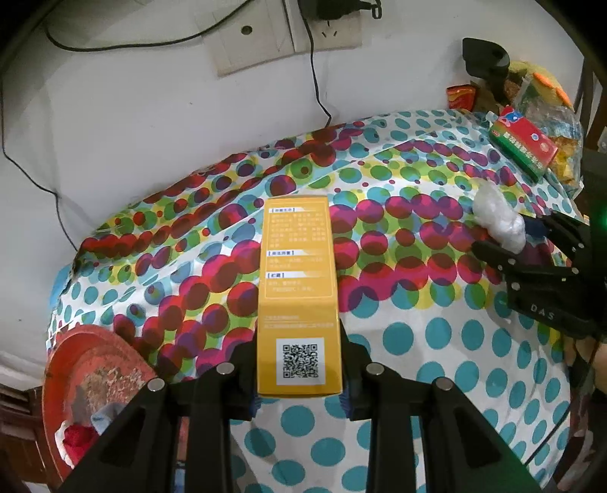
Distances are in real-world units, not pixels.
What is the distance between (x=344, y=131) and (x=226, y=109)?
14.7cm

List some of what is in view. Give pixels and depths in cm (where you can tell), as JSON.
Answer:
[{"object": "dotted tablecloth", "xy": [436, 341], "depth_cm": 14.6}, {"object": "worn red stool", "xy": [90, 379]}, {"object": "long yellow box", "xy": [298, 288], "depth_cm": 8.5}]

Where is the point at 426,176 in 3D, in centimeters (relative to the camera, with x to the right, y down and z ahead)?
(14.1, -9.4, 21.6)

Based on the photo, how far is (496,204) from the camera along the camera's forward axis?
0.151m

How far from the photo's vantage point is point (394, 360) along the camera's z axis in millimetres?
146

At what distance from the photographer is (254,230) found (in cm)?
21.2

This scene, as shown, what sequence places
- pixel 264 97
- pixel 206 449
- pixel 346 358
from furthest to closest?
1. pixel 264 97
2. pixel 346 358
3. pixel 206 449

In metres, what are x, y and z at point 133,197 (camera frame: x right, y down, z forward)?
(-0.217, -0.084, 0.240)

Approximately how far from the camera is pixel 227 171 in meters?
0.256

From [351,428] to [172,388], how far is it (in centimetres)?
12.5

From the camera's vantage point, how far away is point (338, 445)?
12.4cm

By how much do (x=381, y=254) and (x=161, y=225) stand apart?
24.2 centimetres

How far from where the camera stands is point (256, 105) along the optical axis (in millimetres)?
218

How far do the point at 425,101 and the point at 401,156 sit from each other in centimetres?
16.4

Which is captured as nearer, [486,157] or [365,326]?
[365,326]

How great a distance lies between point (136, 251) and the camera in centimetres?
23.2

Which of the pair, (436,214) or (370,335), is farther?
(436,214)

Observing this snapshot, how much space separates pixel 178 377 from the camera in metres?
0.161
